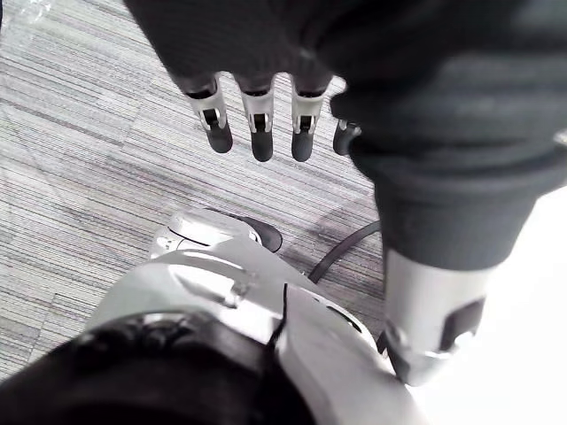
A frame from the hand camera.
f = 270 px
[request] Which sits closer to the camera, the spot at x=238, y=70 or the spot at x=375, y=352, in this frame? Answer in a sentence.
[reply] Of the spot at x=238, y=70 and the spot at x=375, y=352, nearest the camera position is the spot at x=238, y=70.
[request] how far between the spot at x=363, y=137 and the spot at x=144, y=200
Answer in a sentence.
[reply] Measured point to point, the spot at x=363, y=137 and the spot at x=144, y=200 are 0.60 metres apart.
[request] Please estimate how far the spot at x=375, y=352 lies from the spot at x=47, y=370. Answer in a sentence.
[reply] Measured in 3D, the distance from the spot at x=375, y=352 to the spot at x=47, y=370 is 0.11 metres.
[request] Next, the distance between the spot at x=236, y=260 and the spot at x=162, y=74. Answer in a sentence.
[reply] As the crow flies, the spot at x=236, y=260 to the spot at x=162, y=74 is 0.60 metres.
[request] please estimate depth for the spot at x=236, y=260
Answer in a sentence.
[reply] The picture puts the spot at x=236, y=260 at a depth of 0.18 metres.
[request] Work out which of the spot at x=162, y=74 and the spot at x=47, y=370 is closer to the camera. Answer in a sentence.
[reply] Looking at the spot at x=162, y=74 and the spot at x=47, y=370, what sits nearer the lens is the spot at x=47, y=370.
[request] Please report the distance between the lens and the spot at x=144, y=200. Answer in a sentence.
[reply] The spot at x=144, y=200 is at a depth of 0.57 metres.
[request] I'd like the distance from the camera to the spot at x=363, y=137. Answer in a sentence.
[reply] Along the camera's viewing axis, the spot at x=363, y=137 is 0.06 metres out.
